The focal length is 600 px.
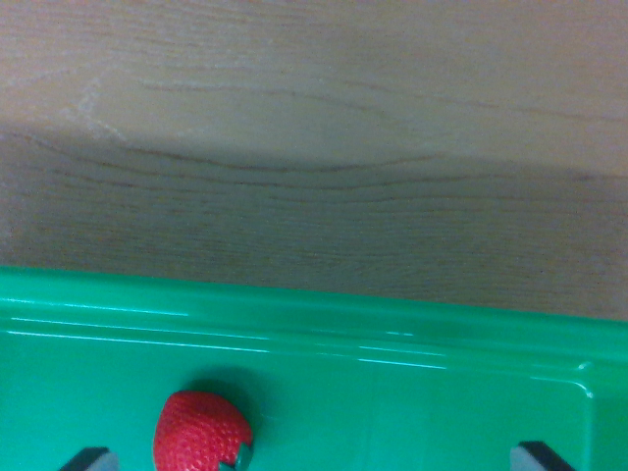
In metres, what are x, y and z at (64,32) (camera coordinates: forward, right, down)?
(0.321, -0.135, -0.111)

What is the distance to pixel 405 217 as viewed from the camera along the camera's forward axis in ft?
1.046

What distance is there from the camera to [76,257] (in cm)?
31.5

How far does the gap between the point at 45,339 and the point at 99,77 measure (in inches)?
5.48

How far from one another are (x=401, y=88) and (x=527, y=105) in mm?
68

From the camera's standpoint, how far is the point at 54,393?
0.307 m

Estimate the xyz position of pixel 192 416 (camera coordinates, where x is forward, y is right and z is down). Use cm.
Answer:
(27.4, -5.7, 7.9)

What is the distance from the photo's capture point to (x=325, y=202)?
1.046 ft

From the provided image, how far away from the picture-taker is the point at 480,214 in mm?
319

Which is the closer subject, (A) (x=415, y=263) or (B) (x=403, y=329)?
(B) (x=403, y=329)

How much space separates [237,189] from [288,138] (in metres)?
0.039

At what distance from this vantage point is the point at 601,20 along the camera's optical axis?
1.070ft

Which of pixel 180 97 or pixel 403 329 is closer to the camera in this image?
pixel 403 329

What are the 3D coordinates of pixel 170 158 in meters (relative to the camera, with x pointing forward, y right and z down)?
(0.318, -0.079, -0.044)

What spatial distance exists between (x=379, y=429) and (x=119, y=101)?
0.218 meters

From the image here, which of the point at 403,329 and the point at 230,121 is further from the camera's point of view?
the point at 230,121

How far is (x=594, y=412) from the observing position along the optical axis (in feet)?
1.010

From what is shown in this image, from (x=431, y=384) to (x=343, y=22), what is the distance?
0.197 m

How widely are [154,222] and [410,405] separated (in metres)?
0.164

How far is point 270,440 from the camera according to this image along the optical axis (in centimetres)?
30.7

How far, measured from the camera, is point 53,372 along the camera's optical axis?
1.011 feet
